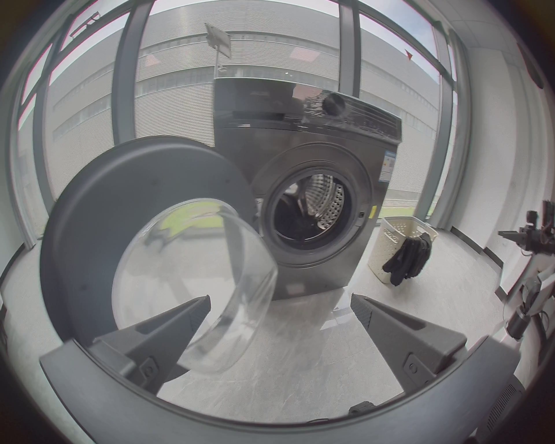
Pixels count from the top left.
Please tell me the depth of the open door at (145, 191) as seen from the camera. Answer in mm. 125 mm
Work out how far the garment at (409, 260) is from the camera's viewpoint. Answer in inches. 23.9 in
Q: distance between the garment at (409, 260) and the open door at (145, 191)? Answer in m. 0.987 m
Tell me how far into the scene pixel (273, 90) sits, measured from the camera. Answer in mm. 282 mm
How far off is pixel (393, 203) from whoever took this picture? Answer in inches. 56.2 in
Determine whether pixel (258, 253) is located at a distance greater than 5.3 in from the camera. yes
